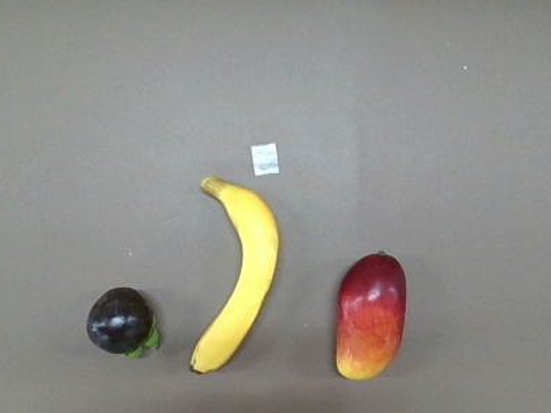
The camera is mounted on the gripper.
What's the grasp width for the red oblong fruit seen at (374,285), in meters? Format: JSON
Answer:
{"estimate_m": 0.06}
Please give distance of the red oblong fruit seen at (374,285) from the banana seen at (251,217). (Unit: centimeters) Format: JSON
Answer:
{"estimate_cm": 13}
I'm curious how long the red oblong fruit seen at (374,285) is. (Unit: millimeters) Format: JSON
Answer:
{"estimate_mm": 115}
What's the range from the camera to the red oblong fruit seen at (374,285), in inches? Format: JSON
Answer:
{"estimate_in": 19}
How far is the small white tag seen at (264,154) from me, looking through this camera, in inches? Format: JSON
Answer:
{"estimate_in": 21}
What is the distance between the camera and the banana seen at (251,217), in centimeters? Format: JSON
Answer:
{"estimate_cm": 51}
